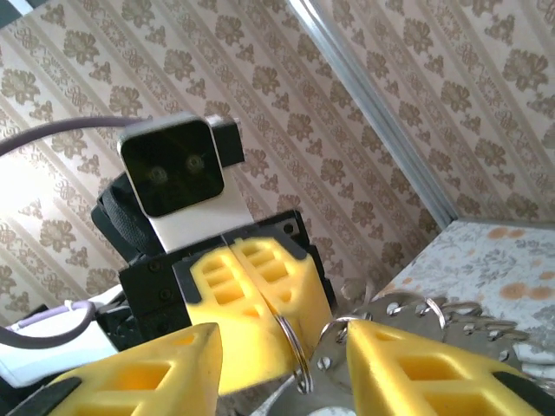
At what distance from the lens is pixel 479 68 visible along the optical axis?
567 millimetres

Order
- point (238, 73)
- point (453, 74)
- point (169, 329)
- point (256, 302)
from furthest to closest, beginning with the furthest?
point (238, 73), point (453, 74), point (169, 329), point (256, 302)

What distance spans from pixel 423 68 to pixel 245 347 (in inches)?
27.75

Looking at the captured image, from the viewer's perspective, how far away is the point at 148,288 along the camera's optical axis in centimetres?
16.0

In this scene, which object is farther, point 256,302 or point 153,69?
point 153,69

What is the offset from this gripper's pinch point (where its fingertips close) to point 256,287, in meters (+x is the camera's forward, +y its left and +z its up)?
(0.028, 0.010, 0.007)

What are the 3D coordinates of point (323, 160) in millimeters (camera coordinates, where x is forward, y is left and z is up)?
(835, -106, 116)

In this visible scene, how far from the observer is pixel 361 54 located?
77.9 cm

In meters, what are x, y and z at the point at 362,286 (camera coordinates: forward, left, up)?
(0.874, -0.212, -0.203)

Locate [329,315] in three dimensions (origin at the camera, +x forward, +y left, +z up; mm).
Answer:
(126, -18, -40)

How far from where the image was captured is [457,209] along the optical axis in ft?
2.899

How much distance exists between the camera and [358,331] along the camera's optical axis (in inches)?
3.24

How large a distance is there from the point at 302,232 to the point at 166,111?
64.5 cm

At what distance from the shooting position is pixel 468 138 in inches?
27.15

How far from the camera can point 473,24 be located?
52.6cm

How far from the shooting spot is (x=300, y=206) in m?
0.826

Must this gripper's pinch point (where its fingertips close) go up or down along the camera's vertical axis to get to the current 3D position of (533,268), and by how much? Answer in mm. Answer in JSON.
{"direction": "down", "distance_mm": 69}

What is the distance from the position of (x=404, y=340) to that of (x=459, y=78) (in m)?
0.670

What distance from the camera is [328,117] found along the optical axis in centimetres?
83.5

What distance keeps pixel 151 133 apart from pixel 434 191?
86.9cm

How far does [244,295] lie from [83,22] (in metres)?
0.808

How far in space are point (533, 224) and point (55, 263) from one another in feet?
3.216

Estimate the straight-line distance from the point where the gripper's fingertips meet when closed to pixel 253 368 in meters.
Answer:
0.023

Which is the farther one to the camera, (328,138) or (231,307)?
(328,138)

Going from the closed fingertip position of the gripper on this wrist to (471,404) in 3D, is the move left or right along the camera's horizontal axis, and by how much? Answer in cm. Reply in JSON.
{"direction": "right", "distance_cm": 3.2}

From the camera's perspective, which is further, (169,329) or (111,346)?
(111,346)

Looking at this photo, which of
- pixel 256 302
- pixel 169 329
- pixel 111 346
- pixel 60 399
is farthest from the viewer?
pixel 111 346
